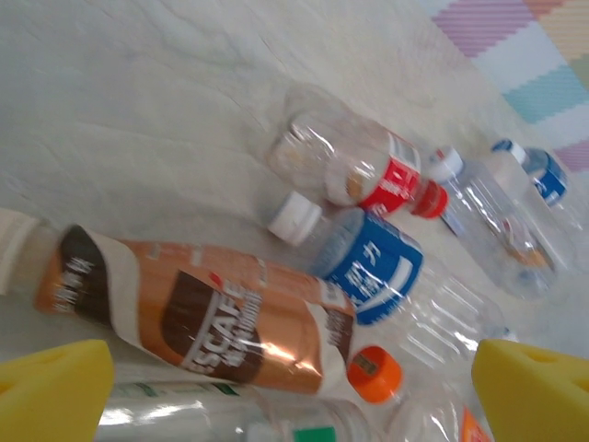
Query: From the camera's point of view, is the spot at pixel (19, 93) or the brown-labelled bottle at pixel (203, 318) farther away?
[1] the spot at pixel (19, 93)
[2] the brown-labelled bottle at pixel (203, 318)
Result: 1
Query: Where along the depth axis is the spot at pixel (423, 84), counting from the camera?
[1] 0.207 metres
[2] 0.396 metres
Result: 2
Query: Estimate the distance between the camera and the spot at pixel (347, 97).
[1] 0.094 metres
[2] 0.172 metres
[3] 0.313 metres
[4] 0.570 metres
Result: 3
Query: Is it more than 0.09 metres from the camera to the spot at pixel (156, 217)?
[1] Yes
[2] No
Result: 1
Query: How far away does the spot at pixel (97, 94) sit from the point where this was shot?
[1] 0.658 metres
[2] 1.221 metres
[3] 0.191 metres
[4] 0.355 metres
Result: 3
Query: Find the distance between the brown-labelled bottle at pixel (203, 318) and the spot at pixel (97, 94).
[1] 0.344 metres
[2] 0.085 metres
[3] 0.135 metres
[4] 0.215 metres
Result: 3
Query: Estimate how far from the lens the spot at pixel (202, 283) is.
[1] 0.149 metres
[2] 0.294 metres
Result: 1
